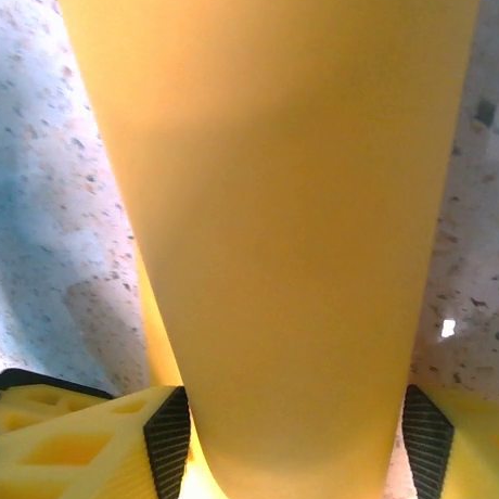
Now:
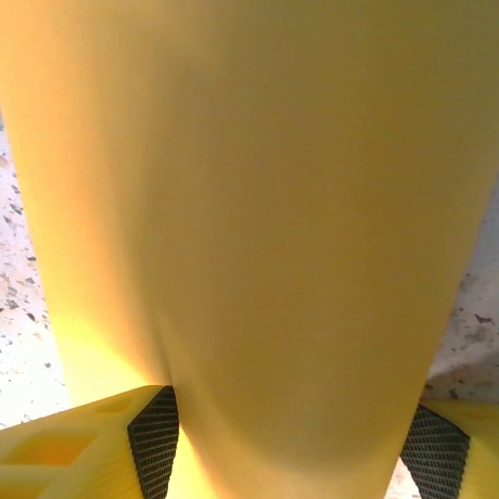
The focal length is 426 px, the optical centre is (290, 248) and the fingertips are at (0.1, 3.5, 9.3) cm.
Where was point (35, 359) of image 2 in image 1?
[125, 324]
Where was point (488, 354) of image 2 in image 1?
[485, 338]
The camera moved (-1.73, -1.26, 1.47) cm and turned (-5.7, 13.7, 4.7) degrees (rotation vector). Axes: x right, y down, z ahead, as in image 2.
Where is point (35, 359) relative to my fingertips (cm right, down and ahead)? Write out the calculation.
Match in image 1: (125, 324)
Lens distortion: small
Corrected for the turn = (125, 324) rotated by (5.7, -13.7, -4.7) degrees = (3, 307)
Parallax in y = 307 - 359 = -52 px
Pixels from centre = 307 - 248 = 59 px
Depth = (focal length * move down - pixels from centre * move ahead) / parallax = (426 * (-1.26) - 59 * 1.47) / (-52) = (-536.76 - 86.73) / (-52) = -623.49 / (-52) = 12.0 cm
Right of the camera = (x - centre x) * depth / focal length = (35 - 290) * 12.0 / 426 = -7.2 cm
Down from the camera = (y - centre y) * depth / focal length = (359 - 248) * 12.0 / 426 = 3.1 cm
From the fingertips = (right, down, depth) - fingertips = (-7.2, 3.1, 12.0) - (0.1, 3.5, 9.3) = (-7.3, -0.4, 2.7) cm
Between the fingers? no
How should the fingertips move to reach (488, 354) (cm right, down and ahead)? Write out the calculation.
Match in image 1: (485, 338)
Lens distortion: small
Corrected for the turn = (485, 338) rotated by (5.7, -13.7, -4.7) degrees = (375, 279)
Parallax in x = 375 - 488 = -113 px
Pixels from centre = 375 - 290 = 85 px
Depth = (focal length * move right - pixels from centre * move ahead) / parallax = (426 * (-1.73) - 85 * 1.47) / (-113) = (-736.98 - 124.95) / (-113) = -861.93 / (-113) = 7.6 cm
Right of the camera = (x - centre x) * depth / focal length = (488 - 290) * 7.6 / 426 = 3.5 cm
Down from the camera = (y - centre y) * depth / focal length = (354 - 248) * 7.6 / 426 = 1.9 cm
From the fingertips = (right, down, depth) - fingertips = (3.5, 1.9, 7.6) - (0.1, 3.5, 9.3) = (3.4, -1.6, -1.7) cm
Between the fingers? no
